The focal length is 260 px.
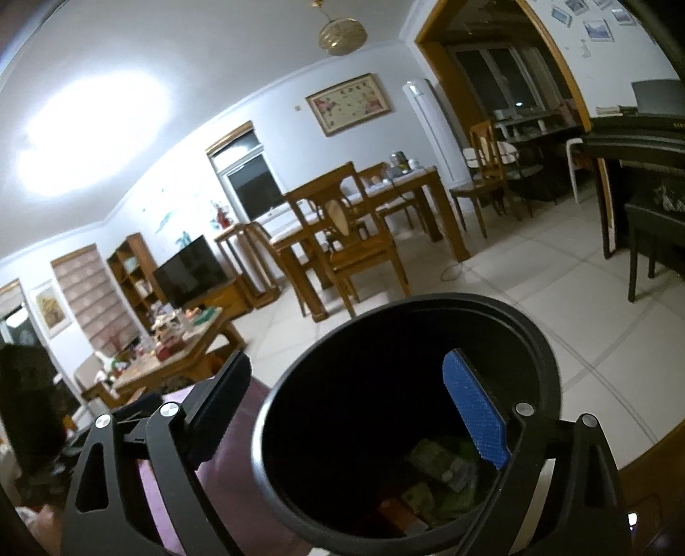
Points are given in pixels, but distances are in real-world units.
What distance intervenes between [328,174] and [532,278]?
143.9 centimetres

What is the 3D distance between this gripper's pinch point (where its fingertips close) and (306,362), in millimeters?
204

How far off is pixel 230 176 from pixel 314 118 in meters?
1.552

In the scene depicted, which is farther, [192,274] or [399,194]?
[192,274]

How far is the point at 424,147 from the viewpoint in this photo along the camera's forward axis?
338.0 centimetres

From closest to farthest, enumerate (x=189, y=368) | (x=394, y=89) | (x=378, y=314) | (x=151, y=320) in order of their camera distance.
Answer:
(x=378, y=314) < (x=189, y=368) < (x=394, y=89) < (x=151, y=320)

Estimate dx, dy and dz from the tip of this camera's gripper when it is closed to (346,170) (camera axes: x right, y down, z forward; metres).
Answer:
(0.014, -0.704, 1.277)

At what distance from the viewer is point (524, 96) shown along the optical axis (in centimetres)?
279.1

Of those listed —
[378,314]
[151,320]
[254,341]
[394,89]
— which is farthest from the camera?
[151,320]

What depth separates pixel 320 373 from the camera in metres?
0.322

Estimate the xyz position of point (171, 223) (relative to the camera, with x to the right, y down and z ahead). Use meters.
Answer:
(-2.881, -1.074, 3.662)

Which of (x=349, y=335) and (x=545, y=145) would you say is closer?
(x=349, y=335)

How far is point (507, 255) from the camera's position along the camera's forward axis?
1.782m

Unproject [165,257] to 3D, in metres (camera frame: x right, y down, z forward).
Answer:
(-3.118, -0.538, 3.845)

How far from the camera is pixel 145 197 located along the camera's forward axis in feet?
11.336

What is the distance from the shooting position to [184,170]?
3.371 m

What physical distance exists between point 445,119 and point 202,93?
3.341 metres

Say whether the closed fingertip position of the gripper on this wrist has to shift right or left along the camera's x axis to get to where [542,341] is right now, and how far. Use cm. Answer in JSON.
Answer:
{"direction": "right", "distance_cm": 16.1}

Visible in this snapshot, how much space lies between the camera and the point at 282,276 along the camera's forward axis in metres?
3.919

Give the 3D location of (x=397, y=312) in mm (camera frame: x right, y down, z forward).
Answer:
(64, 29, 312)

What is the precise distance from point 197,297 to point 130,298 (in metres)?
1.687

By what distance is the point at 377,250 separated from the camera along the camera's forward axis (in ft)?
5.519

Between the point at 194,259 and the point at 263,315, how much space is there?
146.4cm

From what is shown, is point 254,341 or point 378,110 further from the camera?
point 378,110

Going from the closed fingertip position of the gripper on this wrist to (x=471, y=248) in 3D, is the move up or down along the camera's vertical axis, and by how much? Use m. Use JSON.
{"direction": "up", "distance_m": 0.394}

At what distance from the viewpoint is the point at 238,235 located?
3471 millimetres

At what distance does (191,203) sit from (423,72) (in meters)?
4.195
